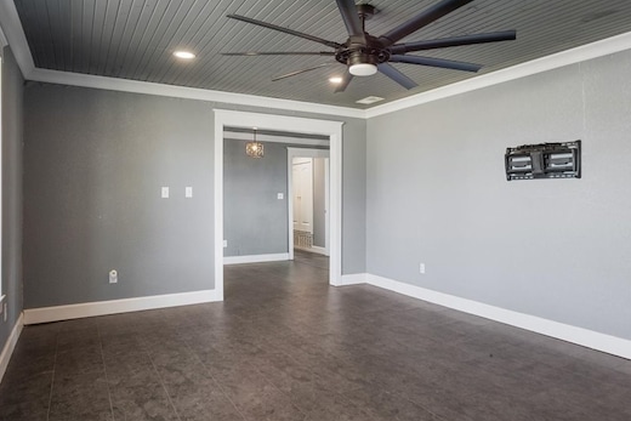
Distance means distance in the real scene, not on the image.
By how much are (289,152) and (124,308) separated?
4997 mm

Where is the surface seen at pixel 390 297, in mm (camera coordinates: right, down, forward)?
(941, 1096, 5270)

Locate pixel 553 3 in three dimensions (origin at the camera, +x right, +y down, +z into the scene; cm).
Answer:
(155, -135, 270)

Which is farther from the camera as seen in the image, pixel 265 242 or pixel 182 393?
pixel 265 242

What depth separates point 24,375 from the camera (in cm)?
305

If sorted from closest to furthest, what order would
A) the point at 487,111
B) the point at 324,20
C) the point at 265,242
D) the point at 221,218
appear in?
the point at 324,20 < the point at 487,111 < the point at 221,218 < the point at 265,242

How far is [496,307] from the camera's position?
425cm

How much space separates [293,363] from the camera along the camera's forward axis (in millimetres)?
3215

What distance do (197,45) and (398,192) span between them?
3078 mm

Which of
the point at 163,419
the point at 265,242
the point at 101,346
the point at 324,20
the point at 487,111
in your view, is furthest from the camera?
the point at 265,242

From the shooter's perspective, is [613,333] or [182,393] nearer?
[182,393]

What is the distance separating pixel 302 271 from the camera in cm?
739

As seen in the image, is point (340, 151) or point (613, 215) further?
point (340, 151)

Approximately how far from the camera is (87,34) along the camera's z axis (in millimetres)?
3411

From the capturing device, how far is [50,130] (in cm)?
441

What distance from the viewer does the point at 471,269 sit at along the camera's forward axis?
179 inches

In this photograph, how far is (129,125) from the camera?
4.75 meters

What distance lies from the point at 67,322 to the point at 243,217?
14.3 ft

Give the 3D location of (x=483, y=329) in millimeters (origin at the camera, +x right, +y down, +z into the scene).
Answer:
(1613, 1140, 3974)

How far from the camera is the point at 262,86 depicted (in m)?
4.85

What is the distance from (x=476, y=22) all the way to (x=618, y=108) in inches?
53.7

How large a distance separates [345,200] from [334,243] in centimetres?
62

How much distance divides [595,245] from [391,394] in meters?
2.17
